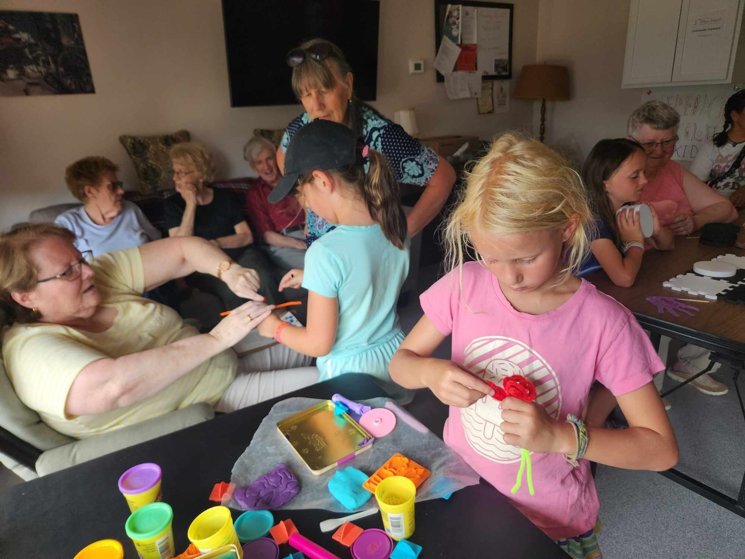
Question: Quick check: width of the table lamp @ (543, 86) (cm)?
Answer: 39.4

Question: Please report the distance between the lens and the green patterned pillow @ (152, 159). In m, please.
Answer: 2.966

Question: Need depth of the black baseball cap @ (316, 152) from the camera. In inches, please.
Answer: 52.9

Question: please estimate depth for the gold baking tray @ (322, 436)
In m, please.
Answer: 1.114

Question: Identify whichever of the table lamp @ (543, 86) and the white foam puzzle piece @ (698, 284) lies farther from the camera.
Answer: table lamp

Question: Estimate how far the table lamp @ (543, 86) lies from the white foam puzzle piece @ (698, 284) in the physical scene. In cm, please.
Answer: 318.6

